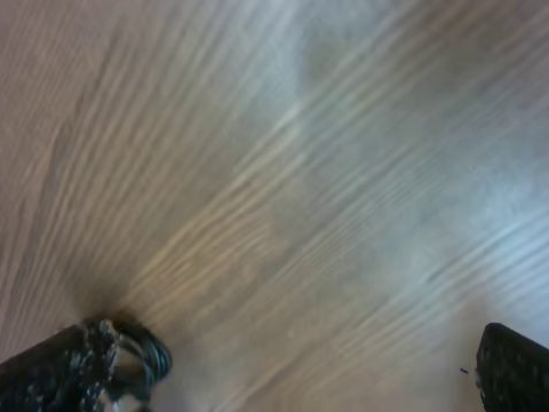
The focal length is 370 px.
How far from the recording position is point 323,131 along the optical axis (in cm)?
24.8

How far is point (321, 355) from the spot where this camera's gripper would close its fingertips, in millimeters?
289

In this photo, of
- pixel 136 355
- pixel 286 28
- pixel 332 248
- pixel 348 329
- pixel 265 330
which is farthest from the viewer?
pixel 136 355

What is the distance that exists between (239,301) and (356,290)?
109mm

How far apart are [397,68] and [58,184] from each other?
0.286m

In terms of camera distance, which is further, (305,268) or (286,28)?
(305,268)

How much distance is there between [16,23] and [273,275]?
0.854 feet

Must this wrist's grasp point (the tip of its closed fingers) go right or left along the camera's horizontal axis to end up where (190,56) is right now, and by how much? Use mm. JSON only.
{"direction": "left", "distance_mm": 61}

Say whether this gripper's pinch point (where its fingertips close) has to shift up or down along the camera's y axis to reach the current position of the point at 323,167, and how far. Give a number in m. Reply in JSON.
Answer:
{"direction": "up", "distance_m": 0.061}

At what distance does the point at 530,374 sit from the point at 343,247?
0.721 ft

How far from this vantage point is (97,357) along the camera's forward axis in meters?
0.094

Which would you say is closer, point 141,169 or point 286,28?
point 286,28

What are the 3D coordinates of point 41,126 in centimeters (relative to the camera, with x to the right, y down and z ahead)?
(-18.1, -6.2, 30.1)

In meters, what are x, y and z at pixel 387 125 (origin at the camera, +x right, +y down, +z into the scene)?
(0.073, -0.052, 0.235)

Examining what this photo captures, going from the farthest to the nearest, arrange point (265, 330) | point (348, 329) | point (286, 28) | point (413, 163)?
point (265, 330), point (348, 329), point (413, 163), point (286, 28)

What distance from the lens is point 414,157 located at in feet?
0.791

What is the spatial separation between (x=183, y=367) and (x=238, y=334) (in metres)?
0.097

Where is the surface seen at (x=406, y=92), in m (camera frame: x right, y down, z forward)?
(0.082, -0.070, 0.223)

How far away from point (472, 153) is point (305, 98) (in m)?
0.114

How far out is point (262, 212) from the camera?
0.292m

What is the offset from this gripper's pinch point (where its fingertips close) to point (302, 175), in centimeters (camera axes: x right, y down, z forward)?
(1.4, -5.6, 17.3)

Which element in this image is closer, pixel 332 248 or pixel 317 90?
pixel 317 90

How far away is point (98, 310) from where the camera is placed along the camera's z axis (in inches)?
15.77

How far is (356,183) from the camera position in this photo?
26.1 centimetres

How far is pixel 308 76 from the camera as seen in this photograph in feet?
0.763

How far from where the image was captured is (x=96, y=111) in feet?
0.924

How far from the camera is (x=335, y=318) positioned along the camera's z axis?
0.330m
